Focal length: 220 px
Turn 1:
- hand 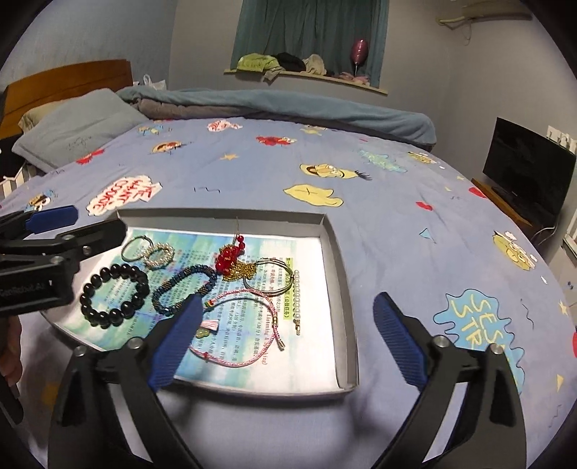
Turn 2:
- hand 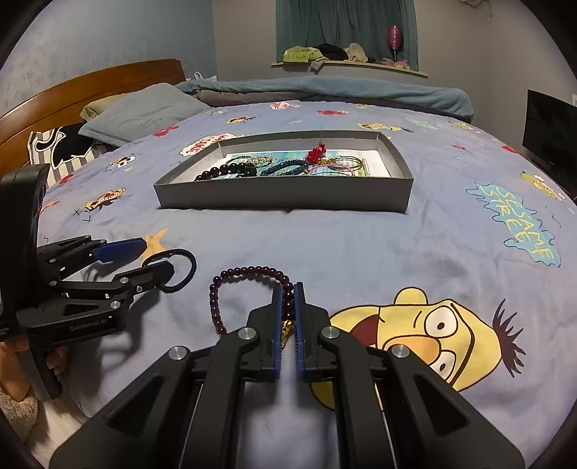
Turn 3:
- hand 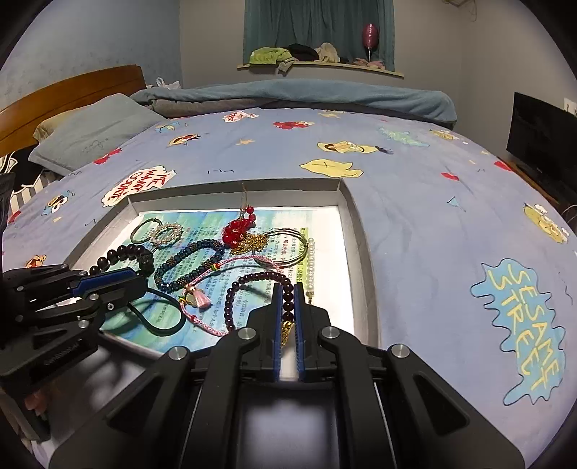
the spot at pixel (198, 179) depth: 34.0 cm
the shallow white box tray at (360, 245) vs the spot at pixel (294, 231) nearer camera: The shallow white box tray at (360, 245)
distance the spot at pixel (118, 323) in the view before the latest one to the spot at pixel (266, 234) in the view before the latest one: 13.1 cm
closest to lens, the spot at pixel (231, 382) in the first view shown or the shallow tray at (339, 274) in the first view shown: The spot at pixel (231, 382) in the first view shown
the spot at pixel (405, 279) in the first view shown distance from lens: 22.1 cm
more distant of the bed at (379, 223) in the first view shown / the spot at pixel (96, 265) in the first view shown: The bed at (379, 223) in the first view shown
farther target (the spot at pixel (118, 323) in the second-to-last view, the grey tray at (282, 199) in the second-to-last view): The grey tray at (282, 199) in the second-to-last view
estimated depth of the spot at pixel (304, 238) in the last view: 20.4 cm
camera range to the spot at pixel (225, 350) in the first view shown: 15.4 cm
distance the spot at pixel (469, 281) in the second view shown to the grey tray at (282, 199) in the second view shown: 17.8 cm
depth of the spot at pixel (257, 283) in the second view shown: 14.5 cm
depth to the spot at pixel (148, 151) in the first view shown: 54.2 cm
